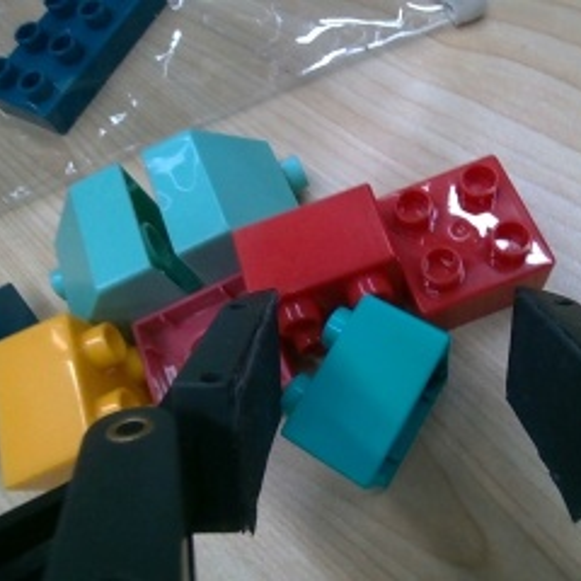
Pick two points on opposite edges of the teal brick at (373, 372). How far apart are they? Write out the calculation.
Real size ≈ 3.2 cm
Edge pixels: (323, 460), (409, 311)
Size in pixels = sqrt((409 - 323)^2 + (460 - 311)^2) = 172 px
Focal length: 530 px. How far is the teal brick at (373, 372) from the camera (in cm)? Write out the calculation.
Depth = focal length * real size / size in pixels = 530 * 3.2 / 172 = 9.9 cm
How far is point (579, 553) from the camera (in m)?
0.109
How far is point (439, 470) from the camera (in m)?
0.118
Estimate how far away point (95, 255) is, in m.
0.116
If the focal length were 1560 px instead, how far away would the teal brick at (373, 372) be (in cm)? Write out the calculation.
Depth = focal length * real size / size in pixels = 1560 * 3.2 / 172 = 29.0 cm
